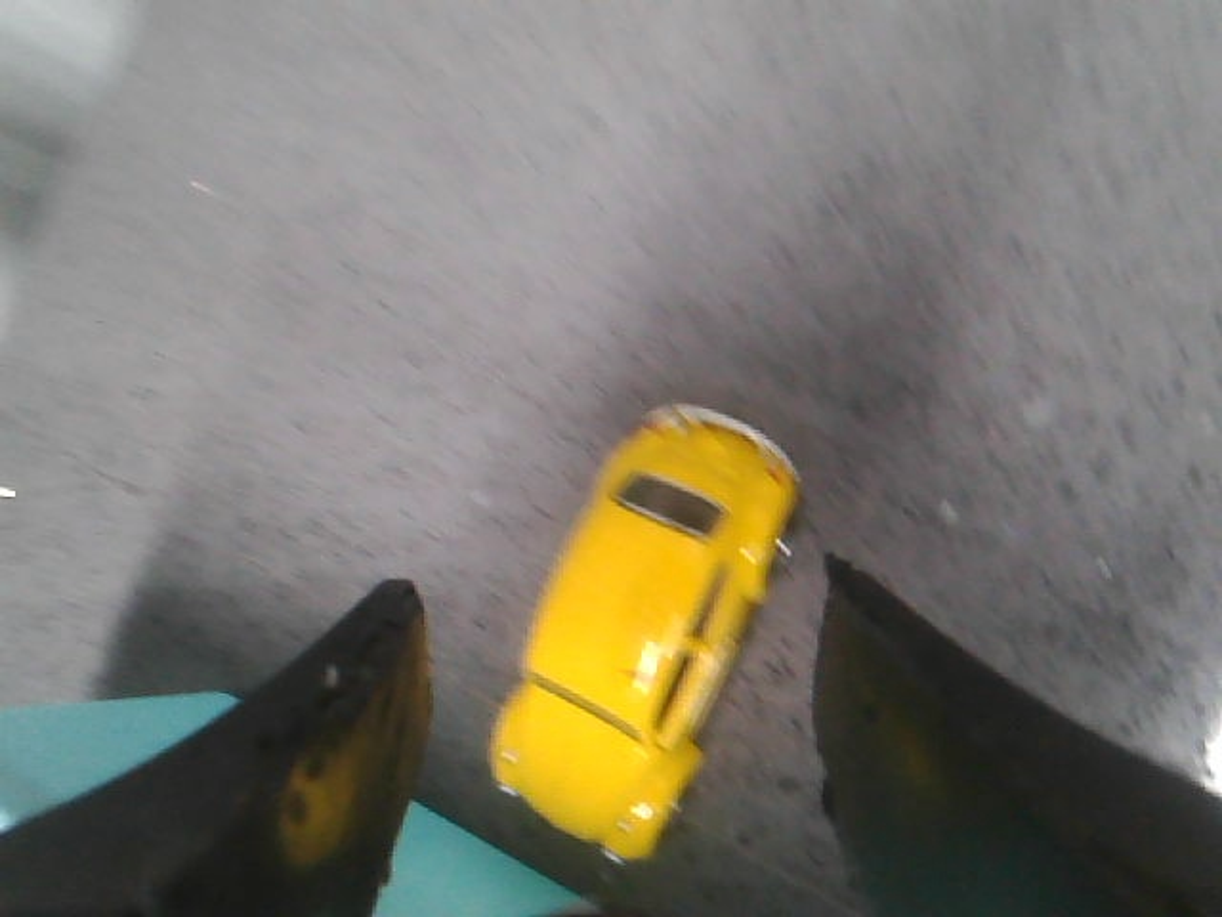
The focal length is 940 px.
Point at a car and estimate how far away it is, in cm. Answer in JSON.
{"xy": [659, 577], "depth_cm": 20.1}
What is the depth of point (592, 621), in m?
0.204
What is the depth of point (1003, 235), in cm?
21.8
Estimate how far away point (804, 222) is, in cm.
23.8
